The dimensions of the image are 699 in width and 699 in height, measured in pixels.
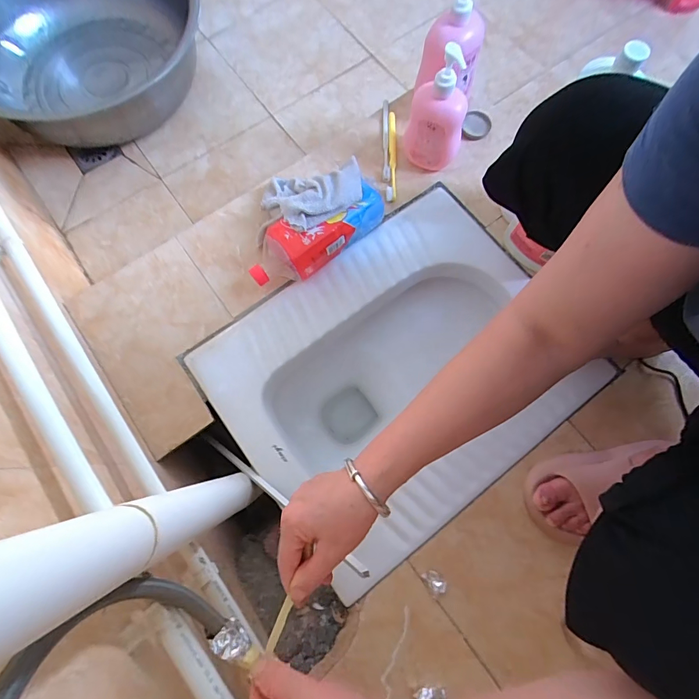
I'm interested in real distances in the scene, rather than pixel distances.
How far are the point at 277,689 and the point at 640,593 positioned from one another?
1.183 feet

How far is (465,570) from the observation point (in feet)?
1.651

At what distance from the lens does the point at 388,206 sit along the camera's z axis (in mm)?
644

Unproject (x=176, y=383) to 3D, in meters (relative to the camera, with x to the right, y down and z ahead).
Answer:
(-0.255, 0.050, 0.559)

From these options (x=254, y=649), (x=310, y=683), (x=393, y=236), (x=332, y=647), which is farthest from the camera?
(x=393, y=236)

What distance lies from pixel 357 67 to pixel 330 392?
2.870 feet

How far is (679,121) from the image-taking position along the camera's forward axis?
0.614 feet

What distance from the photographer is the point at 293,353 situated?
1.897ft

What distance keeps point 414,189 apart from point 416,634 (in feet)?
2.170

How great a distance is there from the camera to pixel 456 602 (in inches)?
19.34

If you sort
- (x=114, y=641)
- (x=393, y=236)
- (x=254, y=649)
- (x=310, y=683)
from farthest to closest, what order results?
(x=393, y=236) > (x=254, y=649) > (x=114, y=641) > (x=310, y=683)

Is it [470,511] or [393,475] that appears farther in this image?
[470,511]

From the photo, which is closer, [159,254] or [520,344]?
[520,344]

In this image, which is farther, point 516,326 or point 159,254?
point 159,254

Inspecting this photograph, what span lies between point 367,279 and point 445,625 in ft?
1.613

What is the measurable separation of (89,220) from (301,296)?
62.5 cm

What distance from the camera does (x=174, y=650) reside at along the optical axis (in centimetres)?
28.8

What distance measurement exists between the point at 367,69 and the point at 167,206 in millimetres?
639

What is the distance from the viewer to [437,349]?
689mm

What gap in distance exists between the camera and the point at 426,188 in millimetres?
658

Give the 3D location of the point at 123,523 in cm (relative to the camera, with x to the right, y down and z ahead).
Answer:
(-14.8, 11.4, 24.8)

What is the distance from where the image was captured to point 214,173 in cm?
90.4

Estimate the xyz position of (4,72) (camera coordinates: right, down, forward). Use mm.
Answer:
(-884, -711, 972)
